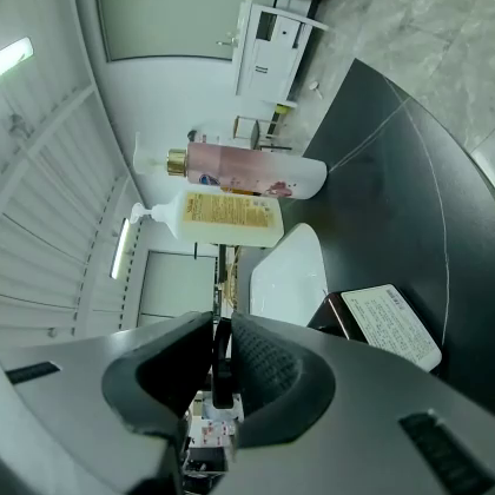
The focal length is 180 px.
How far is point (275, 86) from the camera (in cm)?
162.6
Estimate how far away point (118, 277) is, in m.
3.818
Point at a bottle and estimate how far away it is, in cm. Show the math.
Location: (268, 175)
Opposite edges: (226, 188), (232, 147)
Size in pixels = √((232 - 226)² + (188 - 147)²) = 41 px
Real size ≈ 5.3 cm
Depth = focal length × real size / size in pixels = 180 × 5.3 / 41 = 23.3 cm
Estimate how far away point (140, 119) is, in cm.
255.7
